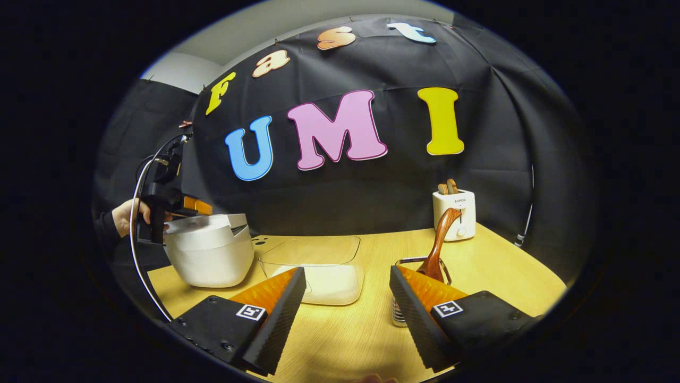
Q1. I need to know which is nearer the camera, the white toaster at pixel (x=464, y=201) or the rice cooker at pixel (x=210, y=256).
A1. Comparing the white toaster at pixel (x=464, y=201) and the rice cooker at pixel (x=210, y=256), the smaller distance from the camera belongs to the rice cooker.

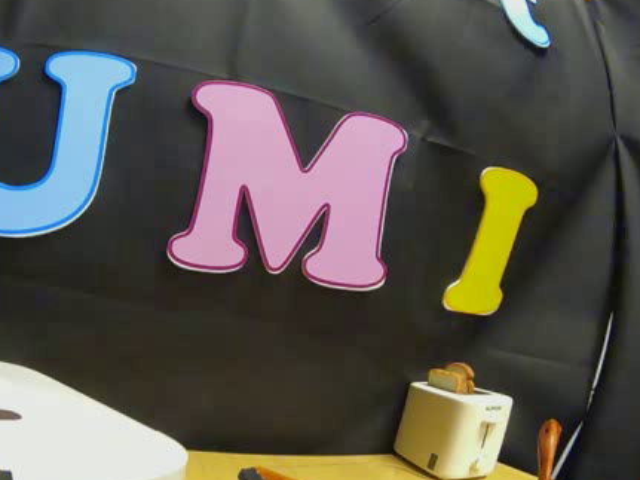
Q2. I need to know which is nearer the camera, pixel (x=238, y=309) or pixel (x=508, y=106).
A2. Comparing pixel (x=238, y=309) and pixel (x=508, y=106), the smaller distance from the camera belongs to pixel (x=238, y=309).

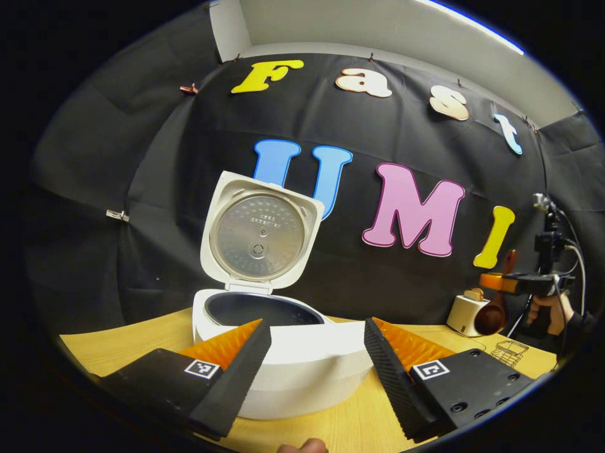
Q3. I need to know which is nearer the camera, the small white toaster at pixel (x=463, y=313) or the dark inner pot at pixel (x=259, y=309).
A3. Comparing the small white toaster at pixel (x=463, y=313) and the dark inner pot at pixel (x=259, y=309), the smaller distance from the camera belongs to the dark inner pot.

